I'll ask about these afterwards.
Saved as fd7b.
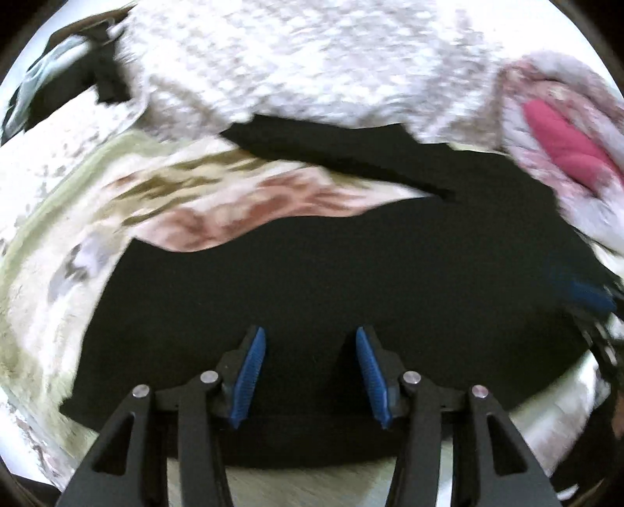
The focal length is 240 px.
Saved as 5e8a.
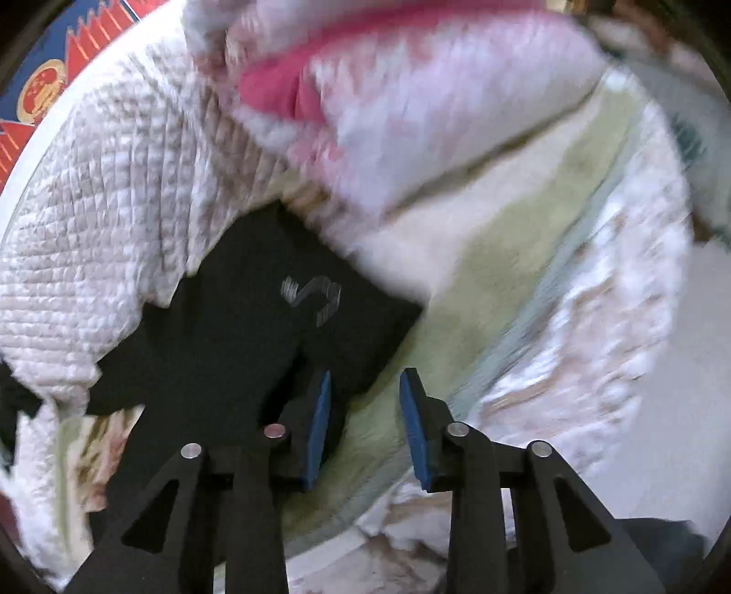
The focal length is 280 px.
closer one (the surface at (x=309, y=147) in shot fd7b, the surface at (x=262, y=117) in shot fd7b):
the surface at (x=309, y=147) in shot fd7b
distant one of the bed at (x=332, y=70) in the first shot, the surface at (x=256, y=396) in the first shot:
the bed at (x=332, y=70) in the first shot
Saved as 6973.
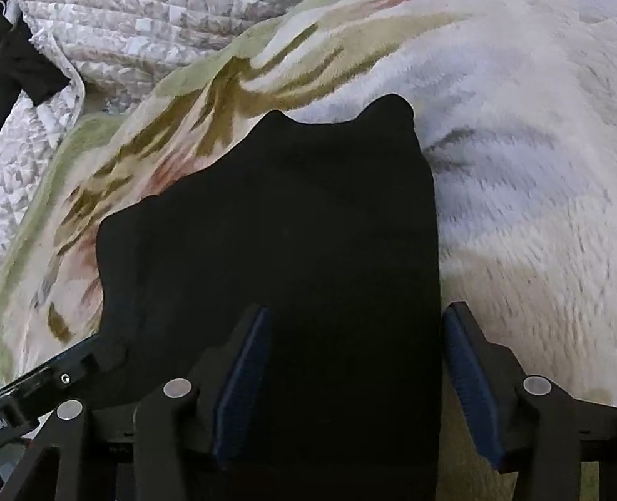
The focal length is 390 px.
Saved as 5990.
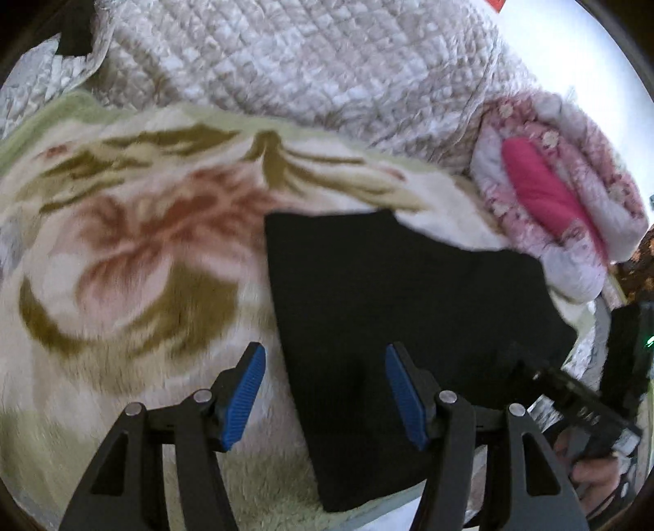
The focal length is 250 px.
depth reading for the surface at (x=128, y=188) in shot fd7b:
21.8cm
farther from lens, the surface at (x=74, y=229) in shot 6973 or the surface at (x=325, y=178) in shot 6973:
the surface at (x=74, y=229) in shot 6973
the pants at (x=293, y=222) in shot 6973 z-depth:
15.5cm
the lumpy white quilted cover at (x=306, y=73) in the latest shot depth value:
32.7cm
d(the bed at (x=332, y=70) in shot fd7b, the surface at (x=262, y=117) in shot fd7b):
17.1cm
